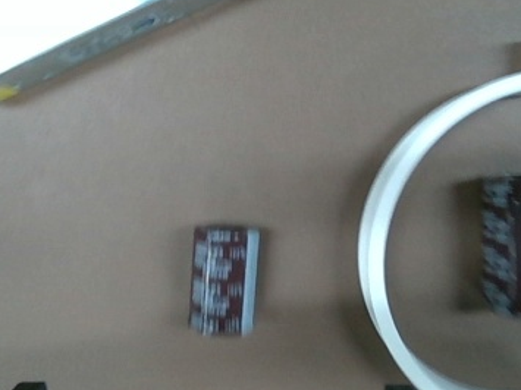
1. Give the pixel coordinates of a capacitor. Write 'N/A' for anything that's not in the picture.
column 225, row 282
